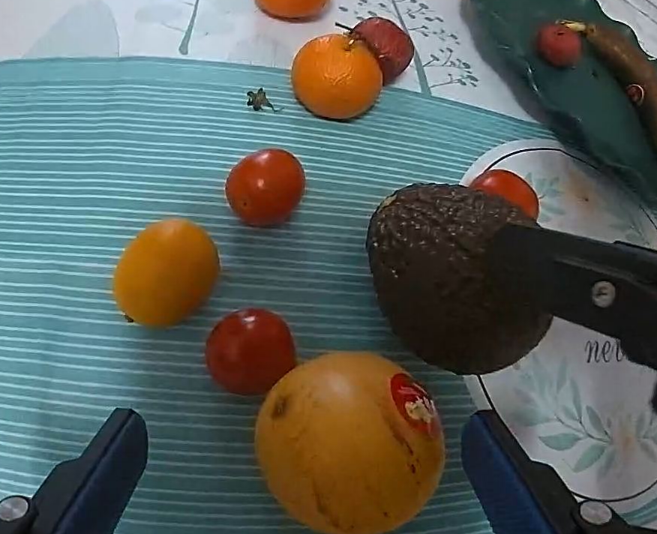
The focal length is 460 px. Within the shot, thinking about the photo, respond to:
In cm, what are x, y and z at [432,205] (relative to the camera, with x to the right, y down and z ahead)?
(3.3, -1.9, 14.1)

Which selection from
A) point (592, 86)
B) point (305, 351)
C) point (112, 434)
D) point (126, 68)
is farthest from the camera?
point (592, 86)

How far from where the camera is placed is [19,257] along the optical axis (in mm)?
145

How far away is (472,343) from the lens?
13.0 centimetres

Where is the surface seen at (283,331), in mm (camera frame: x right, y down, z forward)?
(-14, 20, 140)

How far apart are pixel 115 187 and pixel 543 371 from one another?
194 mm

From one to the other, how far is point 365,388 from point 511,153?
0.18 metres

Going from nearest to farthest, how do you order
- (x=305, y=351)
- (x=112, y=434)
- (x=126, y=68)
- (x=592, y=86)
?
(x=112, y=434)
(x=305, y=351)
(x=126, y=68)
(x=592, y=86)

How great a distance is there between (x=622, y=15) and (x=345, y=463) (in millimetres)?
596

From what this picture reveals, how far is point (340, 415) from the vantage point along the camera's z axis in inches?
4.15

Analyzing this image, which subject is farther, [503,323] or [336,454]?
[503,323]

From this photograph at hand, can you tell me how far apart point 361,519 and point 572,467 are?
0.12 metres

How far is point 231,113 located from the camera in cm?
19.5

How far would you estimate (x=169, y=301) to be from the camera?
0.13 m

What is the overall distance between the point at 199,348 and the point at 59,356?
0.05 metres

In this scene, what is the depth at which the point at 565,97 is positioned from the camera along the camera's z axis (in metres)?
0.27

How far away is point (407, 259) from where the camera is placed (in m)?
0.14

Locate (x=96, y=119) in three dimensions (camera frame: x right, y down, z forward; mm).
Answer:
(-100, -66, 177)

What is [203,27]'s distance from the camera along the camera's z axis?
21.5 cm

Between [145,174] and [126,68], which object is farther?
[126,68]

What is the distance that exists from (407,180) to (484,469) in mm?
137

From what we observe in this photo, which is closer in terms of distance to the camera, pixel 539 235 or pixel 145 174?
pixel 539 235

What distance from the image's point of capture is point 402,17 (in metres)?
0.26
